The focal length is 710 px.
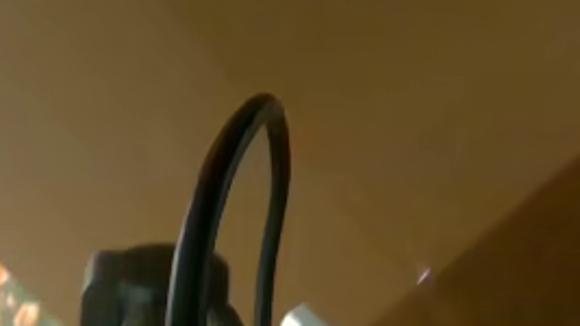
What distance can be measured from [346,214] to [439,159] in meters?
0.136

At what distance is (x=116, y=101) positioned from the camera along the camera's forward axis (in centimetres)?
83.9

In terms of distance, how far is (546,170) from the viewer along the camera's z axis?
96.0 centimetres

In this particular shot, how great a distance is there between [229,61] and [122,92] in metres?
0.135

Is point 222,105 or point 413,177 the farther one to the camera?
point 413,177

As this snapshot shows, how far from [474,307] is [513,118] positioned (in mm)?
240

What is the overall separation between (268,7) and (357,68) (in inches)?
5.28

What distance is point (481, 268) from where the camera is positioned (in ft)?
3.041

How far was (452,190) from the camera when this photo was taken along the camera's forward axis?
0.944 m

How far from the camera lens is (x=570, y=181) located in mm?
942

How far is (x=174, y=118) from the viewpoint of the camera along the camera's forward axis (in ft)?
2.812

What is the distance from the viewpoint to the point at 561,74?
93.2 cm

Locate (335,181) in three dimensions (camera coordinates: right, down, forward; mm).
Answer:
(54, 21, 913)

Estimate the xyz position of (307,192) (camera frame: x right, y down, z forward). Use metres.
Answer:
(0.019, 0.035, 0.911)

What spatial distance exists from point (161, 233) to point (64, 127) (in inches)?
7.16

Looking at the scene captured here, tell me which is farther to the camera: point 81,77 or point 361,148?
point 361,148

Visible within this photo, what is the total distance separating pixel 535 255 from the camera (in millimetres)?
885

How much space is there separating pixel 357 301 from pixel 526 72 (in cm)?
36.1

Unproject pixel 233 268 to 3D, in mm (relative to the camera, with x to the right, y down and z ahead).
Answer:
(-75, 132, 915)

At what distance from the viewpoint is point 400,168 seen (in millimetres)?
924

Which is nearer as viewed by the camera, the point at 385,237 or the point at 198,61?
the point at 198,61
